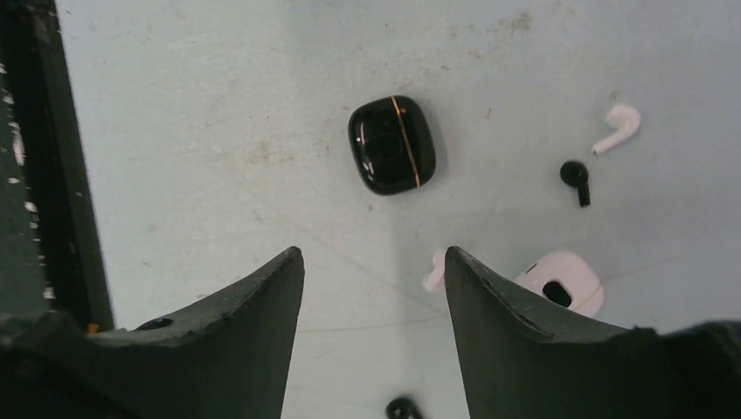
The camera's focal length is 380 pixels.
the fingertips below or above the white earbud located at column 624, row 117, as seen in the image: Below
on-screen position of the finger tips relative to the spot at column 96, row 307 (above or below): Above
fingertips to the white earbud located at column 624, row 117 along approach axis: 98 millimeters
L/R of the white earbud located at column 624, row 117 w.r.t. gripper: Right
